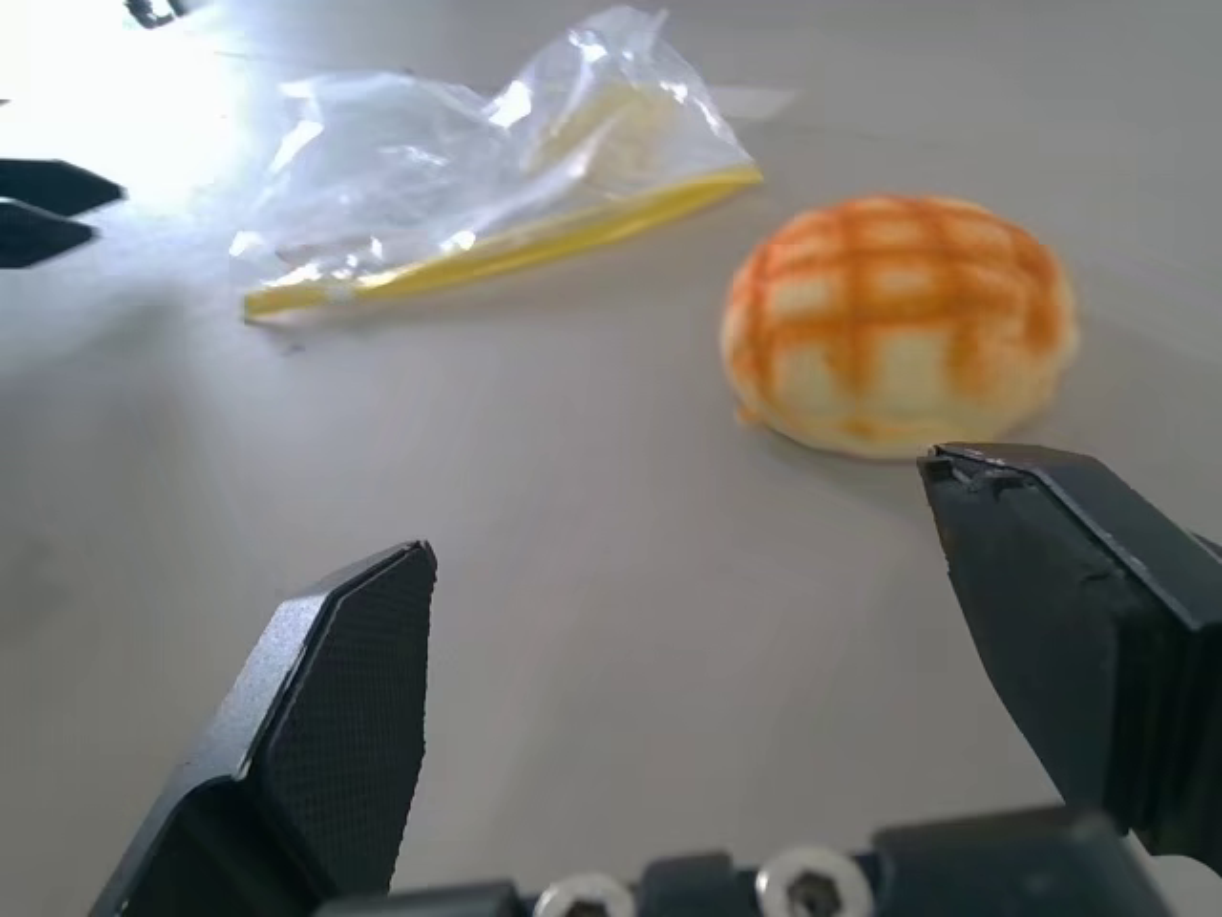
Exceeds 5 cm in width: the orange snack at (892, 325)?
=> Yep
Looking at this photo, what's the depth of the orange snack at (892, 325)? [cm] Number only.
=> 17.9
